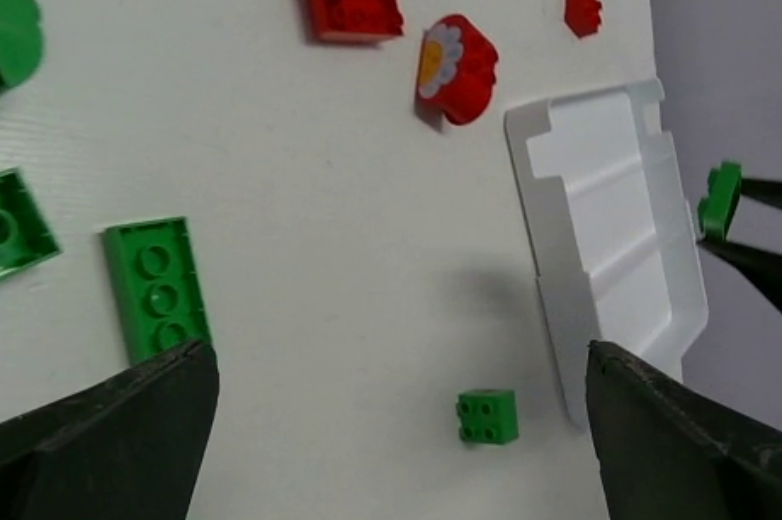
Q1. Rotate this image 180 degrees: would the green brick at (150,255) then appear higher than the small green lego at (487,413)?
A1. no

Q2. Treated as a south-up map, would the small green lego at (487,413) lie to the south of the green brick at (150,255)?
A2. no

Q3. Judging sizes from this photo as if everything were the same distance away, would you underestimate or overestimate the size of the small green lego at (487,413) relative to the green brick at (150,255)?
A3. underestimate

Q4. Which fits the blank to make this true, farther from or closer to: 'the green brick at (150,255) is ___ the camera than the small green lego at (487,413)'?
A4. closer to

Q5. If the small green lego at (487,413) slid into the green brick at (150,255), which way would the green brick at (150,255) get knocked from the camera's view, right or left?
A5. left

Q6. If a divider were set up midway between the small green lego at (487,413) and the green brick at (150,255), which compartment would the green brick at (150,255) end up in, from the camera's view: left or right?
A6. left

